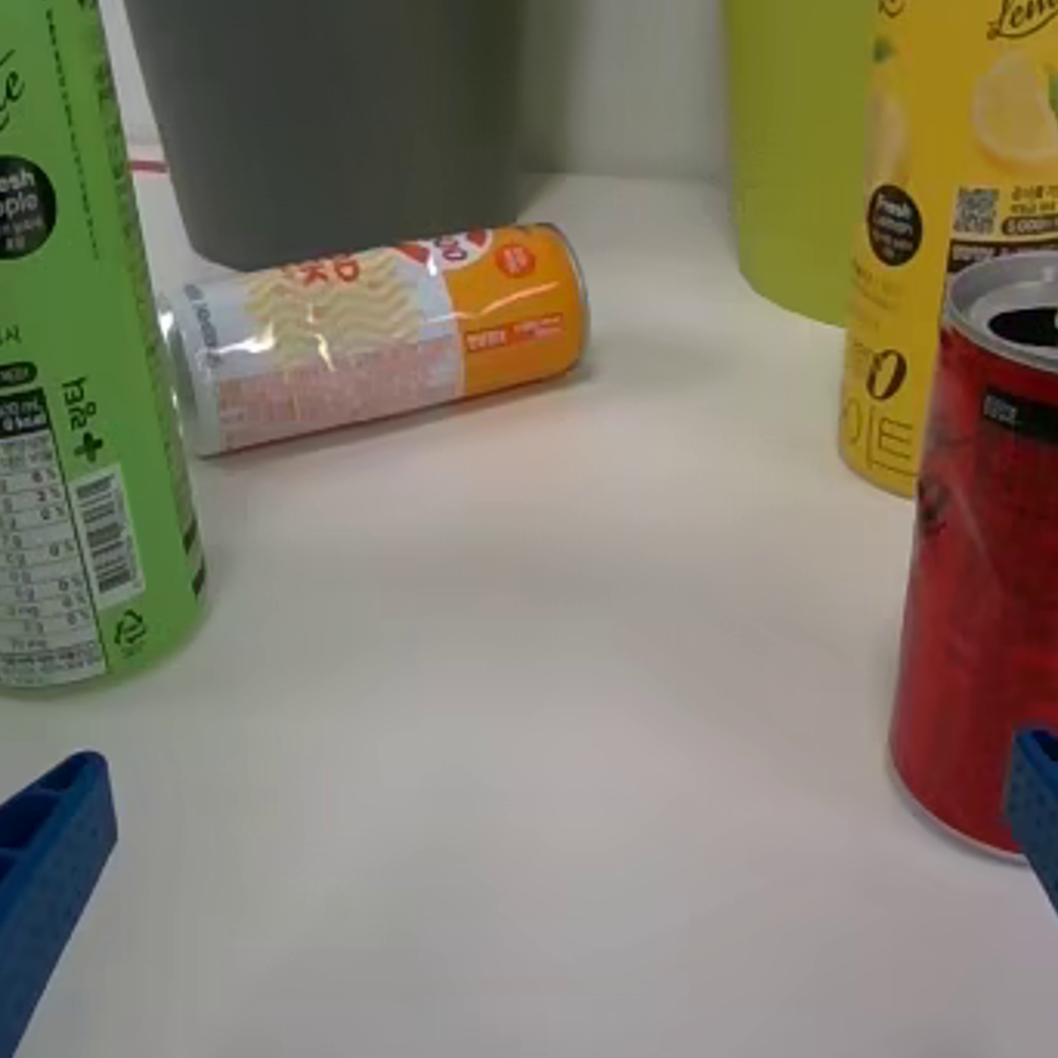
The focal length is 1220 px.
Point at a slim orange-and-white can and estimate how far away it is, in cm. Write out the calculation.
Position in the image: (335, 341)
Opposite edges: (361, 255), (396, 412)
Size in the image = √((396 - 361)² + (412 - 255)²) = 161 px
True size ≈ 5.0 cm
Depth = focal length · true size / size in the image = 1220 · 5.0 / 161 = 37.9 cm
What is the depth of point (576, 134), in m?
0.641
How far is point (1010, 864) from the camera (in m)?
0.229
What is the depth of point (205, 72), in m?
0.483
